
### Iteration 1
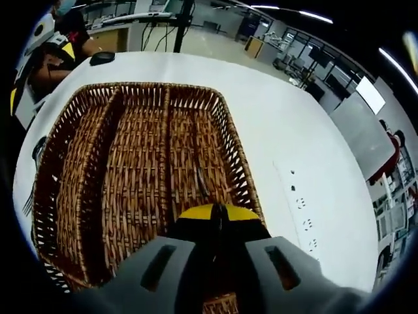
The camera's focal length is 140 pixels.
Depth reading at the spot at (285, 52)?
About 381 centimetres from the camera.

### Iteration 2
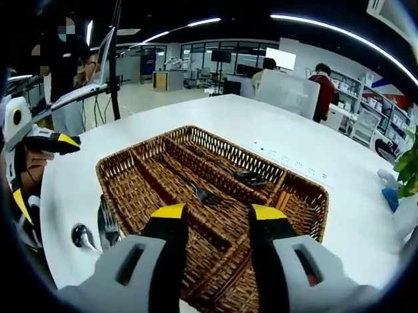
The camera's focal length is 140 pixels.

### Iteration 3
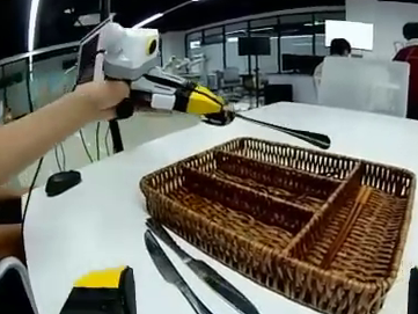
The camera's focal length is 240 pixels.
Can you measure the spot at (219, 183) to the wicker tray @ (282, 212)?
That's roughly 11 centimetres.
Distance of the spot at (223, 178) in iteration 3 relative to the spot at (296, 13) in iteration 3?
Roughly 559 centimetres in a straight line.
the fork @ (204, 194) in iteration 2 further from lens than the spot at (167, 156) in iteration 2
no

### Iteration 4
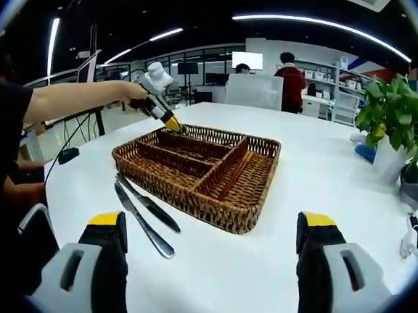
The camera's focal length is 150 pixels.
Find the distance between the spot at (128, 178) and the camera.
Roughly 31 centimetres.
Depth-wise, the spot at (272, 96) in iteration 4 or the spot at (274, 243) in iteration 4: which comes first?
The spot at (274, 243) in iteration 4, by the look of it.
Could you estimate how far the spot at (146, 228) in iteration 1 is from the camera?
11 centimetres or so.

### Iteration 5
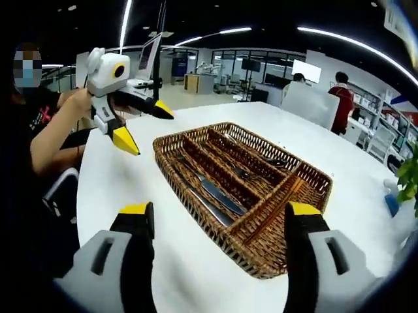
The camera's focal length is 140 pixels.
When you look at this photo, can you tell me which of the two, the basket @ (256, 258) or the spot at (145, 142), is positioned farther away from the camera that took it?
the spot at (145, 142)
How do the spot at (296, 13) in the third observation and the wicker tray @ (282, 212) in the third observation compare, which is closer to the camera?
The wicker tray @ (282, 212) in the third observation is in front.
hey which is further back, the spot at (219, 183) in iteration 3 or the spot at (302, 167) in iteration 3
Probably the spot at (302, 167) in iteration 3.
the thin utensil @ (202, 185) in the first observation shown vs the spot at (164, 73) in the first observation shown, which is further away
It's the spot at (164, 73) in the first observation shown.
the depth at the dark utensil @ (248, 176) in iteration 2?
Its depth is about 26 centimetres.
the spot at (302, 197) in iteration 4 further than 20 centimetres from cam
yes
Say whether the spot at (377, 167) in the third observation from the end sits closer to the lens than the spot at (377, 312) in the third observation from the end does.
no
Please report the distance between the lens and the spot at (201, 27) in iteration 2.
It's roughly 341 centimetres from the lens.
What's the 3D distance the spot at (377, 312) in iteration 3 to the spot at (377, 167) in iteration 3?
It's about 24 centimetres.
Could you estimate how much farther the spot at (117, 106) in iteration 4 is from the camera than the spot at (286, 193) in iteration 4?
Approximately 472 centimetres.
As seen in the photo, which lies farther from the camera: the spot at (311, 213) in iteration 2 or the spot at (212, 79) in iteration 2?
My answer is the spot at (212, 79) in iteration 2.
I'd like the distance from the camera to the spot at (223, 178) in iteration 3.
Around 45 centimetres.
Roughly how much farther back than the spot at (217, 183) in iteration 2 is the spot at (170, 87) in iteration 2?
I'd say 394 centimetres.
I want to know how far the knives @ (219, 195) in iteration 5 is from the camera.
Maybe 24 centimetres.
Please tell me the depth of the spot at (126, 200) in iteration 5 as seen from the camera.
The depth is 20 centimetres.
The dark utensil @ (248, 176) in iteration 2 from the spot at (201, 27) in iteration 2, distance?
Roughly 556 centimetres in a straight line.
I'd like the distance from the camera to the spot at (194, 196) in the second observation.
About 23 centimetres from the camera.
